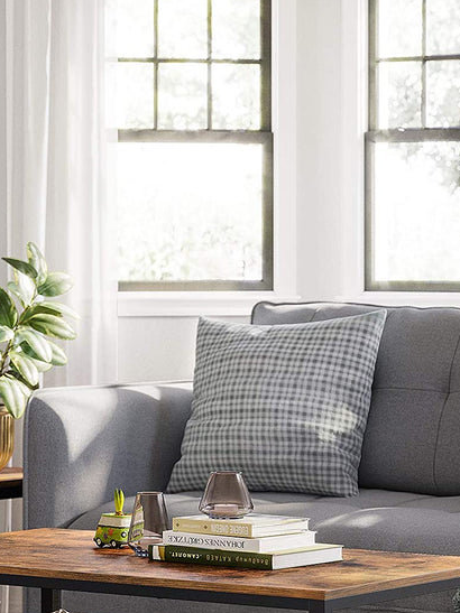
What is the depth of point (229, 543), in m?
4.589
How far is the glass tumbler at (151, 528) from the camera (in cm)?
490.7
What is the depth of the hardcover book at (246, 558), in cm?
461.2
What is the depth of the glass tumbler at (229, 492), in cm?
472.4
